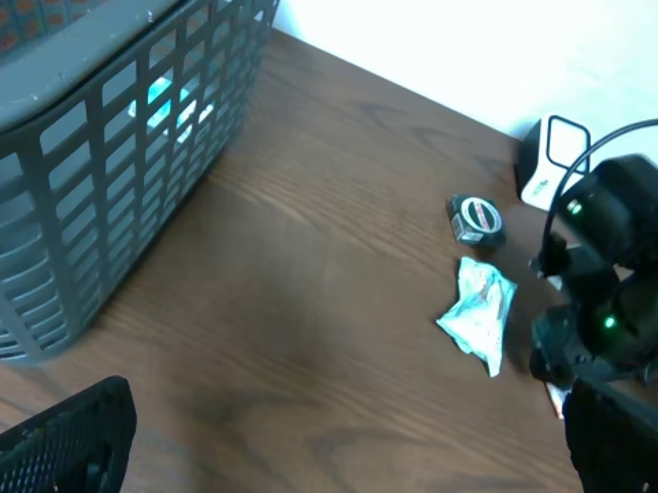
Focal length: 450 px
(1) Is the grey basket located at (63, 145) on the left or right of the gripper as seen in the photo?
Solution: Left.
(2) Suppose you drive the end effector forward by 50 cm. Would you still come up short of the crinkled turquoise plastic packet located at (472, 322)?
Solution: No.
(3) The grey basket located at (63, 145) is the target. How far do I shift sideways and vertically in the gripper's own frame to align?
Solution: 11.4 cm left; 3.0 cm up.
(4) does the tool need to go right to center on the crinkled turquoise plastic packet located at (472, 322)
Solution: Yes.
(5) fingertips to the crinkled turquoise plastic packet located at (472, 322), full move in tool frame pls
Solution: 12.6 cm right; 19.1 cm down; 29.5 cm forward.
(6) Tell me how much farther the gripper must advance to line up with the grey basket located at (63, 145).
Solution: Approximately 10.8 cm.
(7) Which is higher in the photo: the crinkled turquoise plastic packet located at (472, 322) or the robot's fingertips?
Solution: The crinkled turquoise plastic packet located at (472, 322).
